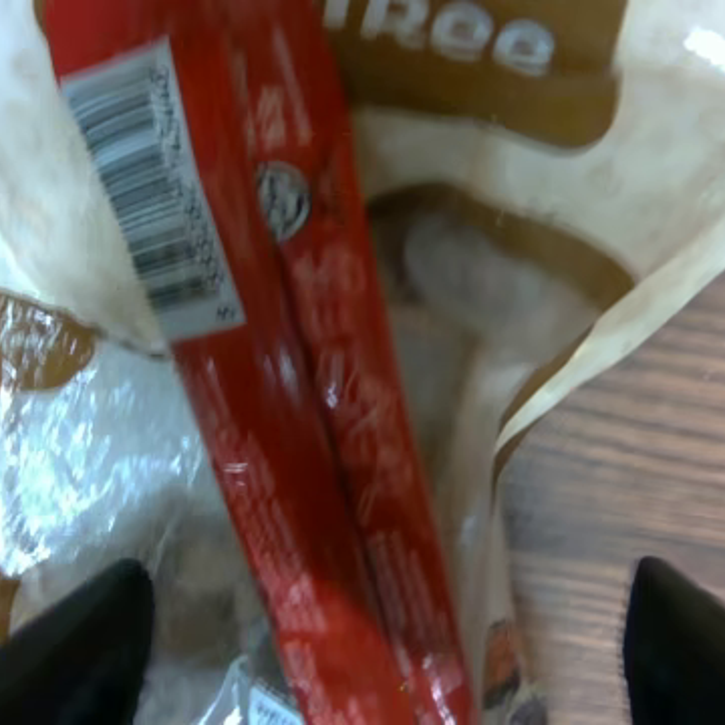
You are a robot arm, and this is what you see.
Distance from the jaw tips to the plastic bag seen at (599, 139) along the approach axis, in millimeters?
About 29 millimeters.
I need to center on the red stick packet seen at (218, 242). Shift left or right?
Left, I think.
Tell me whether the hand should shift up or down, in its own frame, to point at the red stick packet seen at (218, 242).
It's up in the gripper's frame.
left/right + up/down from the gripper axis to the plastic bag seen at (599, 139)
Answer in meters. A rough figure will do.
Move 0.03 meters to the right and 0.06 meters up.
